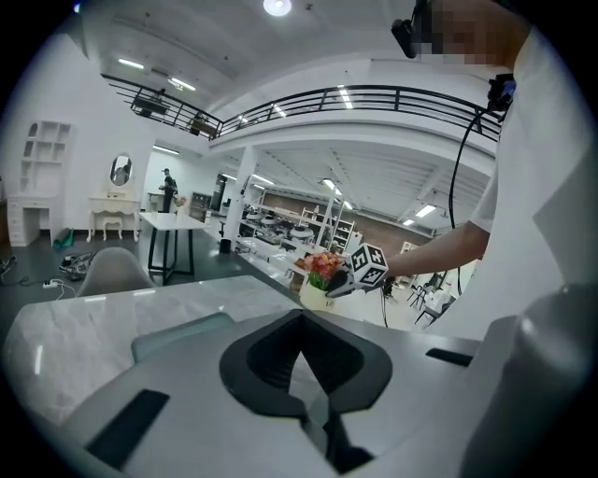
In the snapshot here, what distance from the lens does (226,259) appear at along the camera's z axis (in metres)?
2.537

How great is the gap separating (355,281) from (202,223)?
6.577 ft

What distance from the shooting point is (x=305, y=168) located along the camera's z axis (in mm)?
3942

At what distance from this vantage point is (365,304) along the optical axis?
295.8 cm

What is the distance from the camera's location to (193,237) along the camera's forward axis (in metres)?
3.022

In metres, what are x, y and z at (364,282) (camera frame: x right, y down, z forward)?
(0.161, 0.101, 0.321)

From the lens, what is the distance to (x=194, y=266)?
1.894m

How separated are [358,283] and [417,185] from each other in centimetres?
358.1

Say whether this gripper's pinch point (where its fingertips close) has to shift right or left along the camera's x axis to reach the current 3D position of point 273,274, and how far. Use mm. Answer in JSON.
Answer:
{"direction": "left", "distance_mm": 547}

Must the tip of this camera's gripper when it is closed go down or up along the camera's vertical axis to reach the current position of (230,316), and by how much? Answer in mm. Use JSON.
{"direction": "down", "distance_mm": 234}

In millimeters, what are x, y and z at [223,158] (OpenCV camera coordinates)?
(-2856, -3159, 4547)

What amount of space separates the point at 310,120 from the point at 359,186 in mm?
2667

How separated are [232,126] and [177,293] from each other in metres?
5.237

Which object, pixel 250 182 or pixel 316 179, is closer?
pixel 250 182

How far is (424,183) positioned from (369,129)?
185.6 cm

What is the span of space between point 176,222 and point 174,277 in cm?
72.5

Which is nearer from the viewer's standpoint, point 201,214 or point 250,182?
point 250,182

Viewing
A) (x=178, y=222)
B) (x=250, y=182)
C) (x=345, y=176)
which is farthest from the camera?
(x=345, y=176)

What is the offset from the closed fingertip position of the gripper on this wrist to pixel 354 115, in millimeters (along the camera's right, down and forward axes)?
(758, -1796, 1382)

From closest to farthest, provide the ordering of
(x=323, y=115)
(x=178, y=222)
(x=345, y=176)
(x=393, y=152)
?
1. (x=178, y=222)
2. (x=393, y=152)
3. (x=323, y=115)
4. (x=345, y=176)

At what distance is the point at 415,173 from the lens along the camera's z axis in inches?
83.78

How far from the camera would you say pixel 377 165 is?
8.147 feet

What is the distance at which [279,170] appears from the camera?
4.477 m

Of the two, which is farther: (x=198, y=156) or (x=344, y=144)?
(x=198, y=156)

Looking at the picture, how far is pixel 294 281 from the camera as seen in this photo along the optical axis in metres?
2.497

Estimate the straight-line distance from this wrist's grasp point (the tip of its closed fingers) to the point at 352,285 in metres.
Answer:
0.286

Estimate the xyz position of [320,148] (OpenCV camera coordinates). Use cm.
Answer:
(38.2, -161.8, 220.0)
